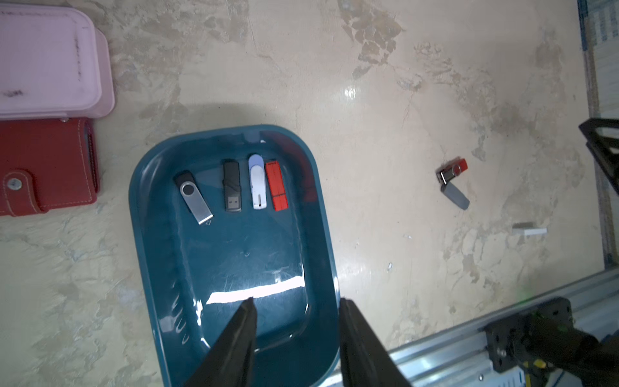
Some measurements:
Query: How far does the red drive located at column 274, row 172 sit from the gripper fingertips (inches)?
Result: ~7.1 inches
